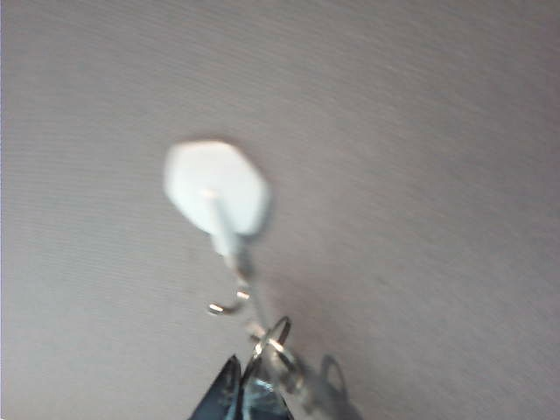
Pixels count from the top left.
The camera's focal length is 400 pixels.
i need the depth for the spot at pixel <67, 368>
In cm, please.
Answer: Looks like 22.5 centimetres.
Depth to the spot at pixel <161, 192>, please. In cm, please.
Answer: Approximately 12.5 centimetres.
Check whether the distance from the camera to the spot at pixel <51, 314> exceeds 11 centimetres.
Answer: yes
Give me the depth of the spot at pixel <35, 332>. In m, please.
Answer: Its depth is about 0.214 metres.
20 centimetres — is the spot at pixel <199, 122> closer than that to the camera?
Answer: yes
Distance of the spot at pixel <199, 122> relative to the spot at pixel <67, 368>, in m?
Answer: I'd say 0.192 metres.
